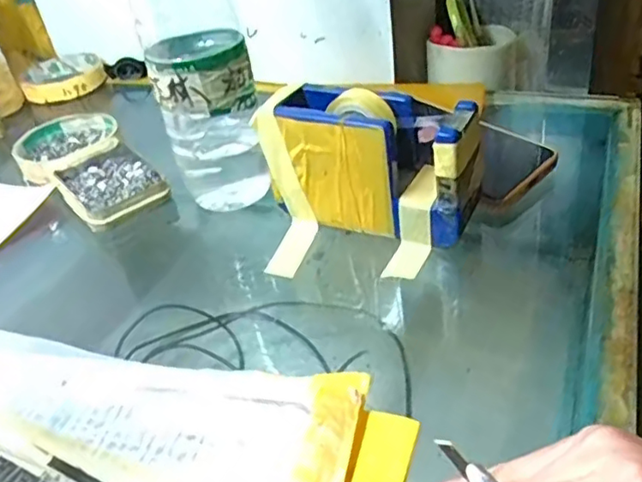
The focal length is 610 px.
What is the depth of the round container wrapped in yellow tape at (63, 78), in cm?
67.2
